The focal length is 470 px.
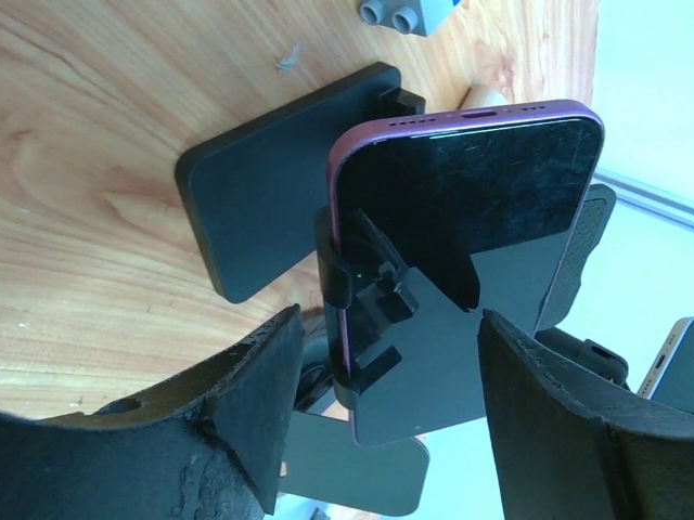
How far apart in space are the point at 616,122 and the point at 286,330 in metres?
0.573

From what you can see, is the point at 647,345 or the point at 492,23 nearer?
the point at 492,23

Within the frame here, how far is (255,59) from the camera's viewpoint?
0.545 feet

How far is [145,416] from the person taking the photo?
7.1cm

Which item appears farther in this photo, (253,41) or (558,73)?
(558,73)

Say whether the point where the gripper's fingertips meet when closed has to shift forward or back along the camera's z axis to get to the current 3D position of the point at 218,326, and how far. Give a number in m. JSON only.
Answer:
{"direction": "forward", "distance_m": 0.063}

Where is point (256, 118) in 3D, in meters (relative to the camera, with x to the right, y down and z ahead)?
(-0.033, -0.052, 0.177)

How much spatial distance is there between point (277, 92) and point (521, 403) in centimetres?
14.0

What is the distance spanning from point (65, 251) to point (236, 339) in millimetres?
93

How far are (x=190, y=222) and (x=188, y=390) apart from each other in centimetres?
10.1

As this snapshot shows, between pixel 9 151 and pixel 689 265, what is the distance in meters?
0.723

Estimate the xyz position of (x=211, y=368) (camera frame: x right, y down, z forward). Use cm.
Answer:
(-2.7, 2.2, 9.8)

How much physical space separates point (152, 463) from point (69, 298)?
116mm

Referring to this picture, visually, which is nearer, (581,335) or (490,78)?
(490,78)

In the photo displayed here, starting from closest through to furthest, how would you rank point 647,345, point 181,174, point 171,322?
point 181,174, point 171,322, point 647,345

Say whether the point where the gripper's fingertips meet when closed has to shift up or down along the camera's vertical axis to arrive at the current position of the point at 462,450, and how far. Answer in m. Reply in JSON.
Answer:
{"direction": "down", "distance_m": 0.247}

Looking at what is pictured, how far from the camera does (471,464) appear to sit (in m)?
0.630

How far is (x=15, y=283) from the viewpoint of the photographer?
14.1cm

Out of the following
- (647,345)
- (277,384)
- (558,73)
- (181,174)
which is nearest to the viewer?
(277,384)

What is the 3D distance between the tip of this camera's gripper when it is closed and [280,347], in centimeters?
4.1

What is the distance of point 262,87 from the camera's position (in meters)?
0.173

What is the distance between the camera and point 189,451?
2.71 inches

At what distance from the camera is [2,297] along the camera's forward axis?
140 mm

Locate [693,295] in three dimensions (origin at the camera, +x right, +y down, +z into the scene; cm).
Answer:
(46.4, 4.7, 58.0)

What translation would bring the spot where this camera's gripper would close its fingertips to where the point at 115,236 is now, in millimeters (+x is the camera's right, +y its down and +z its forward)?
(-87, -26, 9)

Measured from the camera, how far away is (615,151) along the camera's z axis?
1.960 feet

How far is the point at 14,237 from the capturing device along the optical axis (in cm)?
13.6
